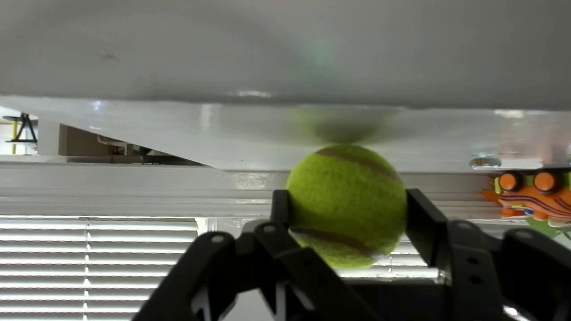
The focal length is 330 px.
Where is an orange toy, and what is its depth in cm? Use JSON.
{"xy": [535, 196], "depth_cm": 39.7}
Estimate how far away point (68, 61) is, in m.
0.089
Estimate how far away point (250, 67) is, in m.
0.090
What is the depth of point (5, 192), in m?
0.509
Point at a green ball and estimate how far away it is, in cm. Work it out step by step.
Location: (345, 209)
Edges: (341, 145), (355, 269)
Apparent size = √((355 − 341)² + (269 − 145)²) = 125 px
Real size ≈ 5.6 cm
Depth = focal length × real size / apparent size = 330 × 5.6 / 125 = 14.8 cm
